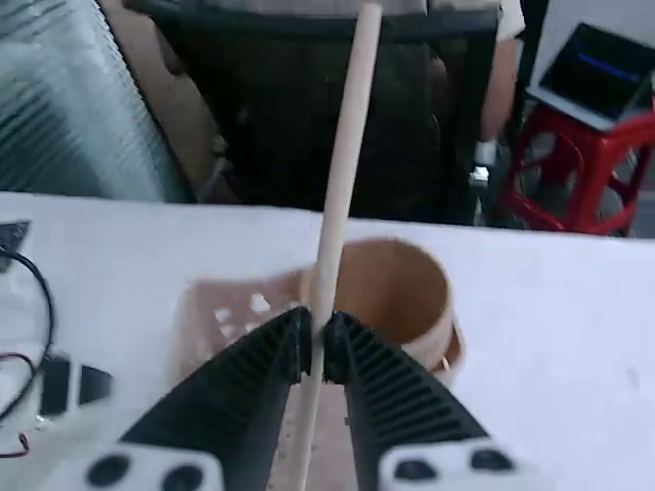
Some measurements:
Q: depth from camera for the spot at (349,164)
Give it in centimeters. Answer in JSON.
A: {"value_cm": 13}
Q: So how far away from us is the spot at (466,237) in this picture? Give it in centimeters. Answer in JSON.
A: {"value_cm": 49}
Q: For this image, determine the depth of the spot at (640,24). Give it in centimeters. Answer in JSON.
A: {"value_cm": 146}
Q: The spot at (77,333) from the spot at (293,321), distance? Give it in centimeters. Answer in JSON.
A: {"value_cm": 41}
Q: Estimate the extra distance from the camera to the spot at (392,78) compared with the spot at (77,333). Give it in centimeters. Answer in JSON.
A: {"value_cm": 12}
